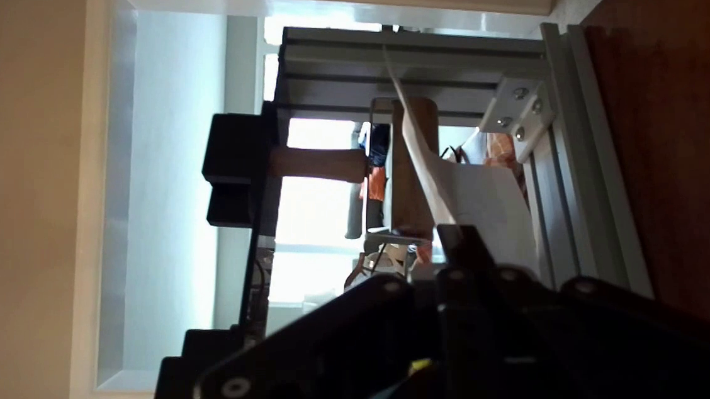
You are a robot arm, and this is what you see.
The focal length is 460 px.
Figure out whether pixel x=337, y=170 or pixel x=9, y=345 is nearer the camera. -> pixel x=337, y=170
Work out how far pixel x=406, y=2 is from the camera's viewpoint. Answer in metres. -> 2.24
Kindly provide the distance between pixel x=109, y=52 and pixel x=9, y=345. Answer in metres. -> 1.41
